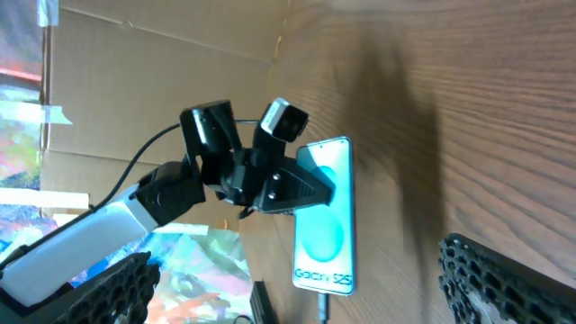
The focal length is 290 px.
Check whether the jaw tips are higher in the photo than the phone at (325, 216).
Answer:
No.
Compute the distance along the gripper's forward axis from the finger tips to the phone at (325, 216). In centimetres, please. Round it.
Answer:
16 centimetres along the approach axis.
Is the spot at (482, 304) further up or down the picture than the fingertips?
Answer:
The spot at (482, 304) is further down in the picture.
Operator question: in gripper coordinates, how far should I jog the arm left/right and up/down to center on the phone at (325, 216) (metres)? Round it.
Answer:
Move the gripper 0.04 metres right and 0.09 metres down.
